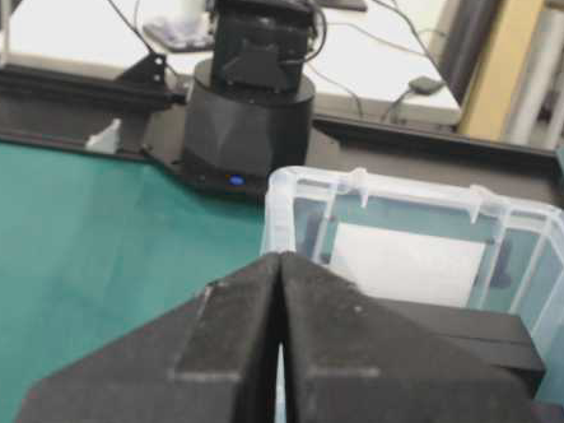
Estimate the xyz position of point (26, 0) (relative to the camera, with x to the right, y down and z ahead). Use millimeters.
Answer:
(-385, -317, 1258)

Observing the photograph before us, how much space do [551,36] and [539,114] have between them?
1.249ft

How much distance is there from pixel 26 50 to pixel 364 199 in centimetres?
71.2

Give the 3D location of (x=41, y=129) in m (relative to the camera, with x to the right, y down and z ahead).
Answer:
(-0.238, -0.081, 0.822)

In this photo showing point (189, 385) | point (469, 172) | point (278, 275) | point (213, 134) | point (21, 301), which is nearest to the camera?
point (189, 385)

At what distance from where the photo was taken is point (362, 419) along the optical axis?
0.082m

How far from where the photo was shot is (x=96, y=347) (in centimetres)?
55.4

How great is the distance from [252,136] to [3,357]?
312 mm

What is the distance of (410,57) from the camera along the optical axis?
1332mm

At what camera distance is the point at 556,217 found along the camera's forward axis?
0.504m

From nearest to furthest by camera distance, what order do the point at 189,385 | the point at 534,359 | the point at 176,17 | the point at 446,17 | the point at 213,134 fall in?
1. the point at 189,385
2. the point at 534,359
3. the point at 213,134
4. the point at 176,17
5. the point at 446,17

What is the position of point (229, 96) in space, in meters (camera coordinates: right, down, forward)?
(-0.047, -0.103, 0.748)

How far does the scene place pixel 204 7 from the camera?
137.2 cm

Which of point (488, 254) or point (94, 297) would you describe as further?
point (94, 297)

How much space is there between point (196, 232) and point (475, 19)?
5.655 feet

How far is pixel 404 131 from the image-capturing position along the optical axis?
3.091 ft

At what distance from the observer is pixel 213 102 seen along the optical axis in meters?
0.750

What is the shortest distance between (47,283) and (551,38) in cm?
223.9

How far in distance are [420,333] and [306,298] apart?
22 millimetres

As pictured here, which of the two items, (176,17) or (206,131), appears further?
(176,17)

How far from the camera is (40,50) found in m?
1.088

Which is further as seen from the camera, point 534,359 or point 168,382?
point 534,359

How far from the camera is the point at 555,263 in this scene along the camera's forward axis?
499 millimetres
